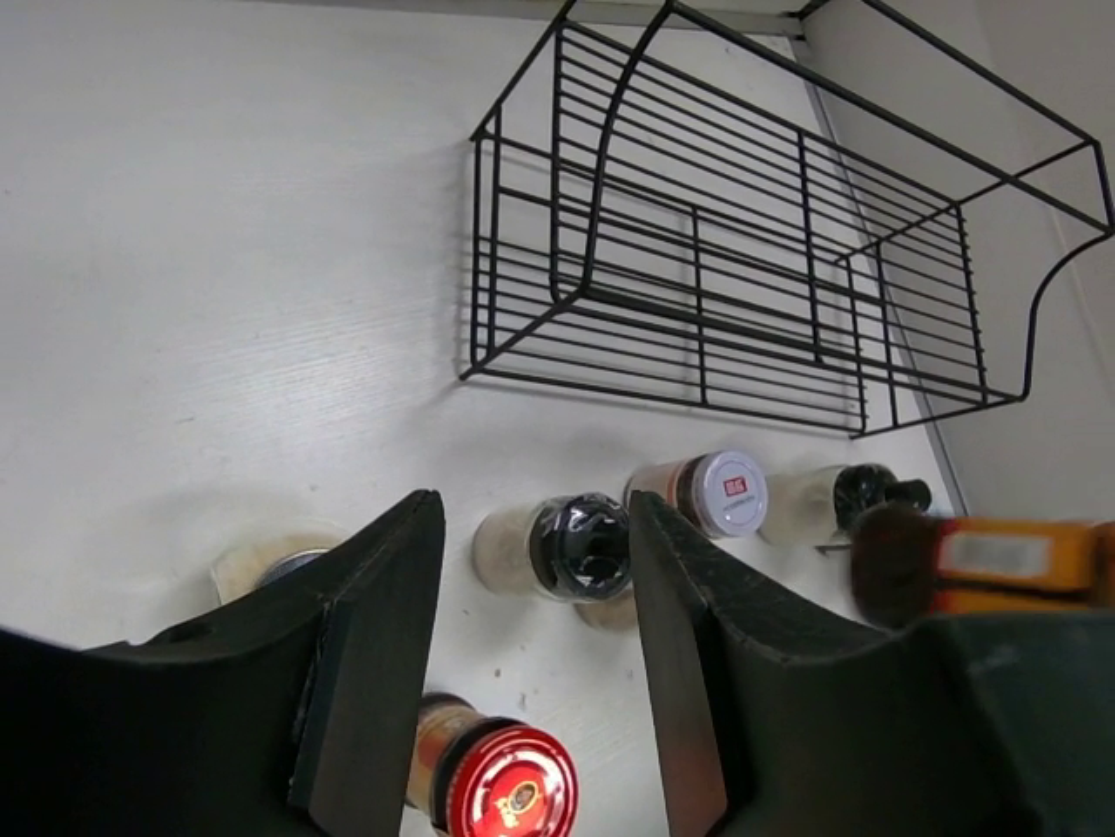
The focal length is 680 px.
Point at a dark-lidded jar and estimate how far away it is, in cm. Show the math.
Pixel: (560, 548)
Endpoints: (548, 501), (553, 598)
Size in the image = √((553 − 548)² + (598 − 501)²) = 97 px
Real size ≈ 5.6 cm
Depth = focal length × real size ÷ size in the image = 680 × 5.6 ÷ 97 = 39.3 cm
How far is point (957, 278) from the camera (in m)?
0.788
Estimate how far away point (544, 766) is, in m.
0.322
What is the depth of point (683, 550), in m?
0.104
